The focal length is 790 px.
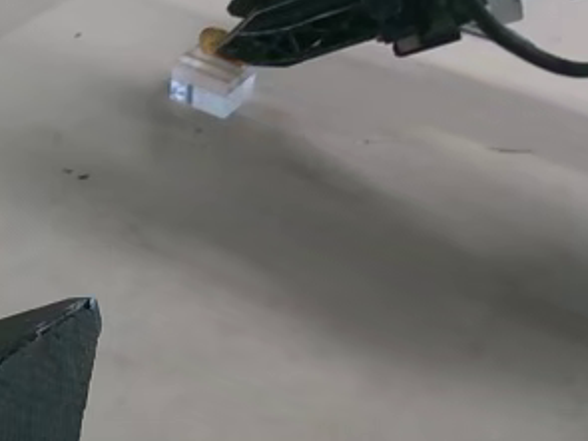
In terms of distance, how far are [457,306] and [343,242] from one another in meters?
0.050

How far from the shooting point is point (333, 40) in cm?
30.9

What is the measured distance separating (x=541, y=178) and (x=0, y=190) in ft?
0.762

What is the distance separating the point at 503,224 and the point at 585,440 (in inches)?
4.22

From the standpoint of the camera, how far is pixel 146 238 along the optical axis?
0.286m

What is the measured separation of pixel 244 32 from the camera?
327mm

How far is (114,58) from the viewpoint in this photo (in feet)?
1.247

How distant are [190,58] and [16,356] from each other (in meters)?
0.294

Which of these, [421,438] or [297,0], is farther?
[297,0]

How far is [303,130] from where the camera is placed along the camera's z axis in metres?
0.360

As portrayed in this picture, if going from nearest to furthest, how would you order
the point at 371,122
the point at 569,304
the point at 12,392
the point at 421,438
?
1. the point at 12,392
2. the point at 421,438
3. the point at 569,304
4. the point at 371,122

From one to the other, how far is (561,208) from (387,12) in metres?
0.128

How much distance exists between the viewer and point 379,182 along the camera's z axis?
1.110ft

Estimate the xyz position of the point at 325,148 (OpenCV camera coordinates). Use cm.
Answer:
(1.4, -3.1, 35.2)

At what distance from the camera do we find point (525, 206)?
34.4cm

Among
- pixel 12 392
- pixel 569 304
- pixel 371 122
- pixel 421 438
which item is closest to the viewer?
pixel 12 392

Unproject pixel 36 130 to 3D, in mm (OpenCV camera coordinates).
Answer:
(-105, -36, 326)

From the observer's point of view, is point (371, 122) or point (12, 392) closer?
point (12, 392)

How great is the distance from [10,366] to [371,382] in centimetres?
18.9

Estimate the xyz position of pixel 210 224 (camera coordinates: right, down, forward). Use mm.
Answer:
(-31, 2, 298)

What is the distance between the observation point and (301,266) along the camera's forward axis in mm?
289

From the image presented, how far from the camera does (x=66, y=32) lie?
0.392 meters

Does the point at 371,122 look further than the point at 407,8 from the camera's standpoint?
Yes
